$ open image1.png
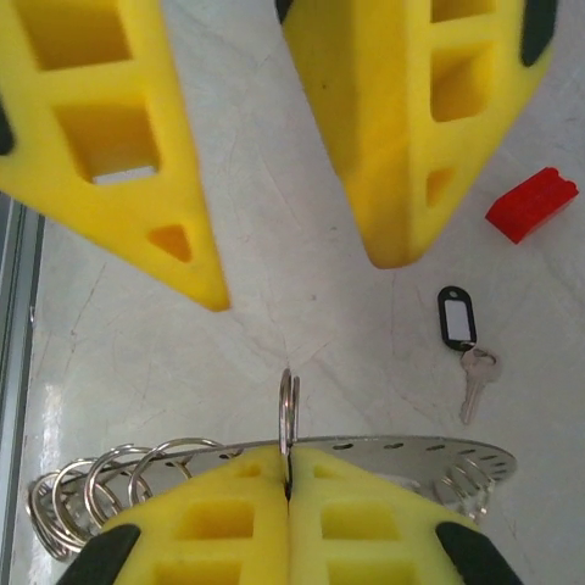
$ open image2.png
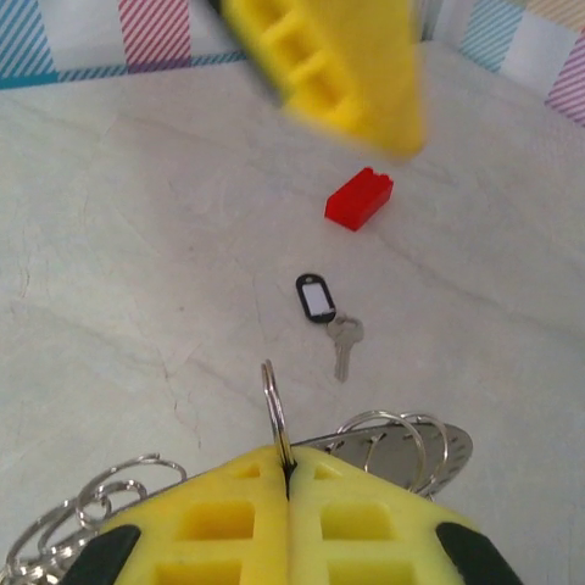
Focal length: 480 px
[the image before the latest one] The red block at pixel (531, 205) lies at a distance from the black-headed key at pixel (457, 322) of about 11.2 cm.
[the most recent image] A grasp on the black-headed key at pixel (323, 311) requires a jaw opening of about 2.3 cm.
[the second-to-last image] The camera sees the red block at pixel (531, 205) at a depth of 34.5 cm.
